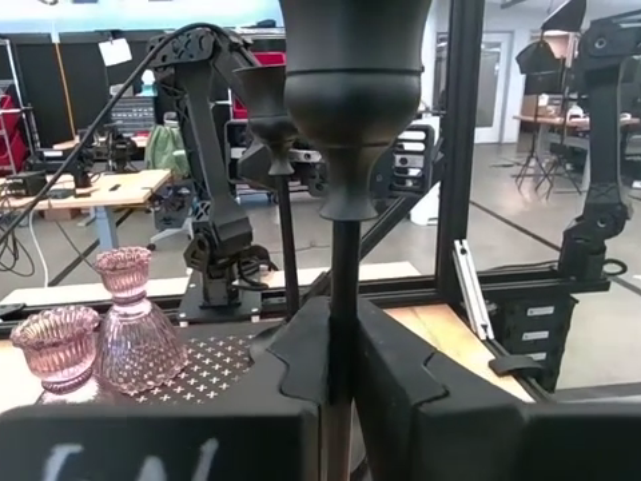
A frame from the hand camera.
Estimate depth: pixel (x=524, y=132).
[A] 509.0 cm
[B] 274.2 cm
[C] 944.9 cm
A
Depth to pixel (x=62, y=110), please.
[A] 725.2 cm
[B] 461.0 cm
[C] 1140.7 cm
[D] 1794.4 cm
B
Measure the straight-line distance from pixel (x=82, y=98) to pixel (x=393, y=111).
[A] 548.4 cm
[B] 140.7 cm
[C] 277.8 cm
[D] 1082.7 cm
A
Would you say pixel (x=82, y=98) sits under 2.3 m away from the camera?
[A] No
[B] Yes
A
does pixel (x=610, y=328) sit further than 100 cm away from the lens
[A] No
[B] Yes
B
